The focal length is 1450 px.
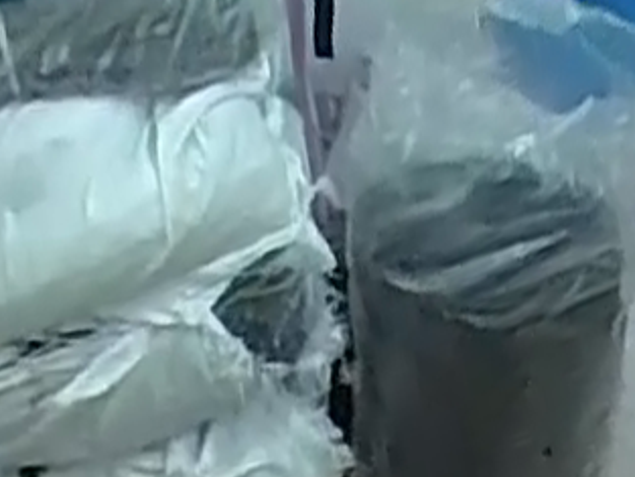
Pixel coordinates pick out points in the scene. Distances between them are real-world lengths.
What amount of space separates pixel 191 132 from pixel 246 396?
29.6 cm

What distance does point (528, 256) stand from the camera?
1255mm

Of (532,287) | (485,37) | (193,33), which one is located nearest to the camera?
(193,33)

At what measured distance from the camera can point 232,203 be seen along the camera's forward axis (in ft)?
4.130

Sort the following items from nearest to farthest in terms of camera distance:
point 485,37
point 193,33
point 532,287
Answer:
point 193,33 < point 532,287 < point 485,37

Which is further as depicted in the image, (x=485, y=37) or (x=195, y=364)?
(x=485, y=37)

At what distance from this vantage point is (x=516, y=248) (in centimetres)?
125.1

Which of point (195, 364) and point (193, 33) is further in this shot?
point (195, 364)

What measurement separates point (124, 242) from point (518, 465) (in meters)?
0.467

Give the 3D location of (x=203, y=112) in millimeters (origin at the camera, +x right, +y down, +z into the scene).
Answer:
(-93, -103, 1186)

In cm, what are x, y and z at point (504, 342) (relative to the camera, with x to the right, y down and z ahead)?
(17.0, 9.4, 131.7)

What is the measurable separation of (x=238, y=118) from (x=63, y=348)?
27.5cm

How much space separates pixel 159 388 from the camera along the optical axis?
51.15 inches

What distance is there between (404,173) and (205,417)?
1.006ft

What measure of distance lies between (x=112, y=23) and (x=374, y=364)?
453mm

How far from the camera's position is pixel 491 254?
1264mm

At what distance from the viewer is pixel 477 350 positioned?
133.3cm

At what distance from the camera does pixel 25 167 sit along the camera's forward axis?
4.077ft

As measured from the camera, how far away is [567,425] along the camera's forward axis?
1.406 metres

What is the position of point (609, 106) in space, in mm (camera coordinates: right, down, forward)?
(241, -109, 1200)

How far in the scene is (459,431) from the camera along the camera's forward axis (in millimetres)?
1411

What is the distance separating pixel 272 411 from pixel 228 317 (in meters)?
0.148

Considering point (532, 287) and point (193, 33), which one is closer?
point (193, 33)
